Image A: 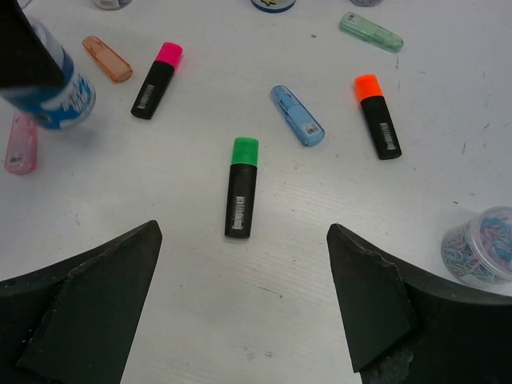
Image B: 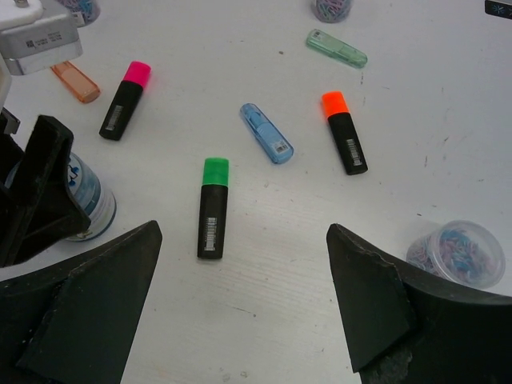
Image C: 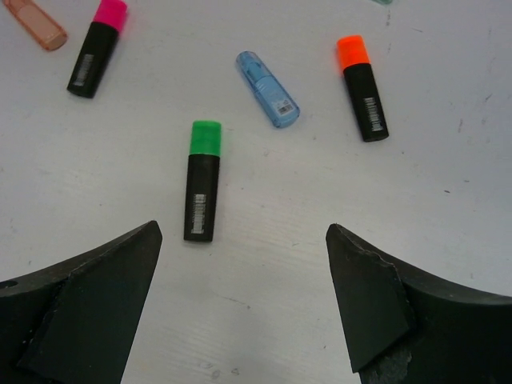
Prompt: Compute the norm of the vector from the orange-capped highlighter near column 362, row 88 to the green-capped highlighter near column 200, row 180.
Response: 16.9 cm

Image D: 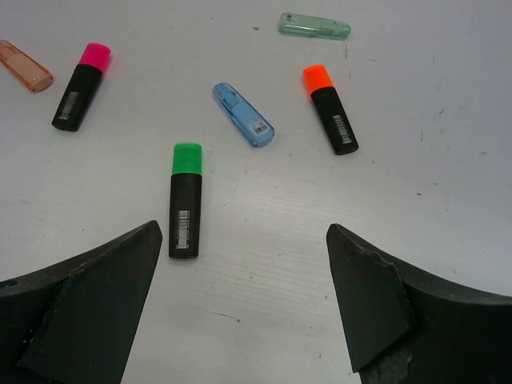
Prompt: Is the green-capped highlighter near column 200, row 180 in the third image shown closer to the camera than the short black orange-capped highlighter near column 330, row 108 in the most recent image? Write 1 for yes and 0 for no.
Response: 1

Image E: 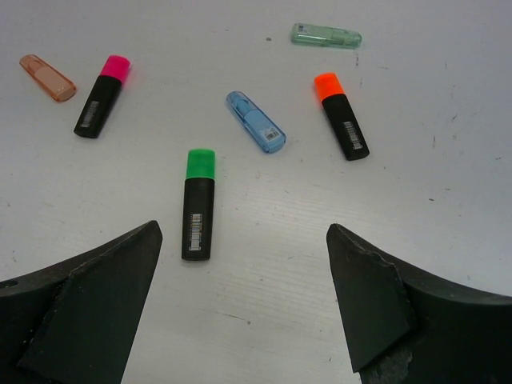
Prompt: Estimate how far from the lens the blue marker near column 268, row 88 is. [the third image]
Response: 28.5 cm

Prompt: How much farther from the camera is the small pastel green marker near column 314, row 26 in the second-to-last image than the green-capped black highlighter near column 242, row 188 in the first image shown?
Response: 6.3 cm

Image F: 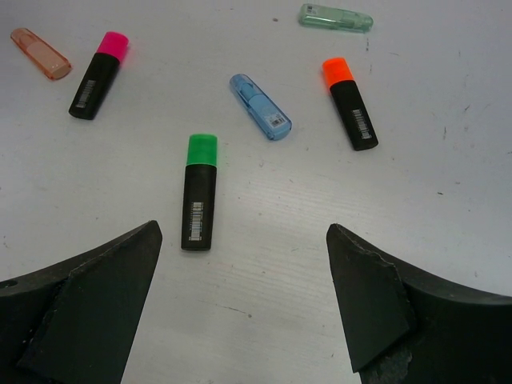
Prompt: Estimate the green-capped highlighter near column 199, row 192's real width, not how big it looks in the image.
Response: 2.6 cm

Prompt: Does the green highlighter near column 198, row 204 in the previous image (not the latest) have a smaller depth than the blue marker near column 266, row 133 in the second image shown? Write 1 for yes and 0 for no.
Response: 1

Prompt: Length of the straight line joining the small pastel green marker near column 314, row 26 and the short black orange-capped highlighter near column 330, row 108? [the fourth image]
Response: 12.5 cm

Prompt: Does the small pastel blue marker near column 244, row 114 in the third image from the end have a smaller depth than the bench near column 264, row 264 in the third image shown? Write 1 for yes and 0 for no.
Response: 0

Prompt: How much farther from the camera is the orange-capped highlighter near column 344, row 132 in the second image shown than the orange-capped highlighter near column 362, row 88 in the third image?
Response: 6.5 cm

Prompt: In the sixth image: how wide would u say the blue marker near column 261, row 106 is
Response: 2.4 cm

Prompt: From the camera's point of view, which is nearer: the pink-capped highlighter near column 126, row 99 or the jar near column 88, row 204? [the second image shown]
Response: the jar

